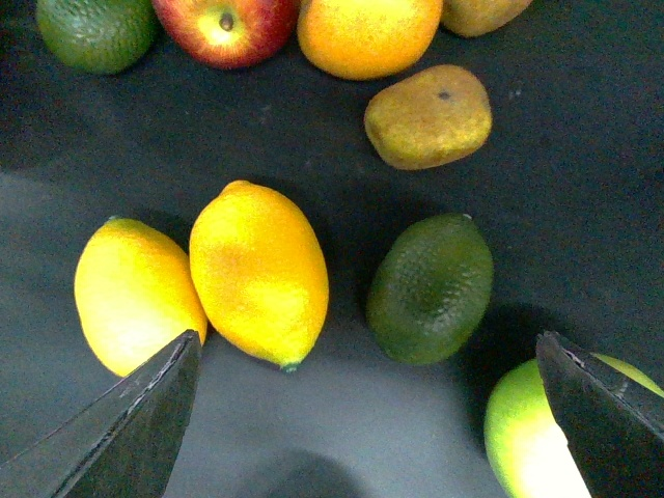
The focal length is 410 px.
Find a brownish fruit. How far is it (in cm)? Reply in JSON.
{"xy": [427, 116], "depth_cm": 22.0}
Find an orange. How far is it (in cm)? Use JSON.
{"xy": [368, 31], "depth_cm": 22.7}
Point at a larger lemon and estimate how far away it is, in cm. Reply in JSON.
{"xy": [257, 272], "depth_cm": 18.9}
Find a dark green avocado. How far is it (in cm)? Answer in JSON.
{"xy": [431, 287], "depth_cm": 19.1}
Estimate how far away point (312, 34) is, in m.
0.235
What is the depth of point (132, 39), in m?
0.249
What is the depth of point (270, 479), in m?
0.217
